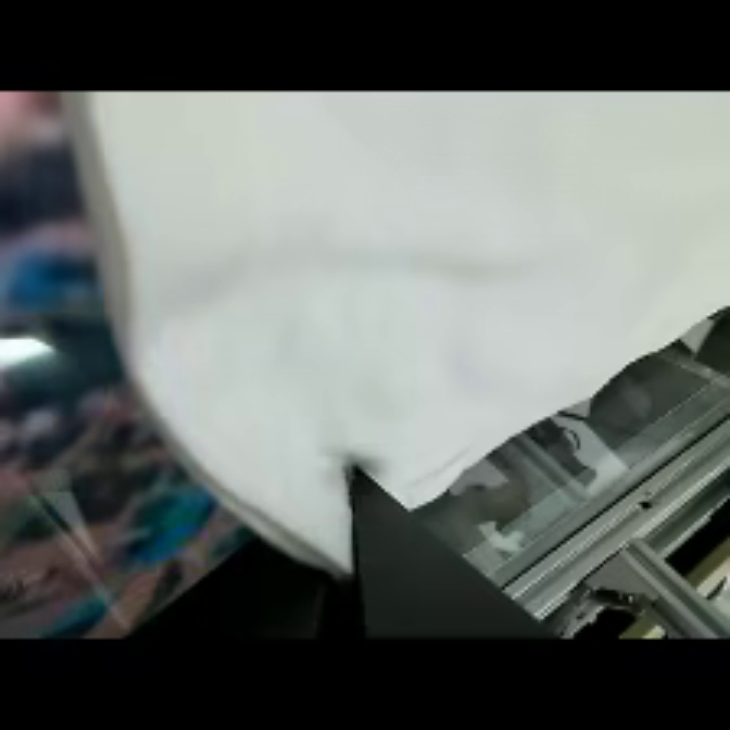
Can you see whether pixel (415, 614) or pixel (422, 532) is farther from the camera?
The more distant is pixel (422, 532).

Give me the direct distance from pixel (415, 614) to pixel (503, 617).
Approximately 1.2 centimeters.

how far is pixel (500, 620) from pixel (422, 532) in real life
approx 3.1 centimeters

I want to know how far pixel (500, 620) is from the camera.
Somewhere near 10.5 centimeters.

Tell me the distance between the camera and pixel (503, 617).
It's roughly 10.6 centimeters from the lens.

distance from camera to pixel (448, 558)?
Its depth is about 12.4 centimeters.

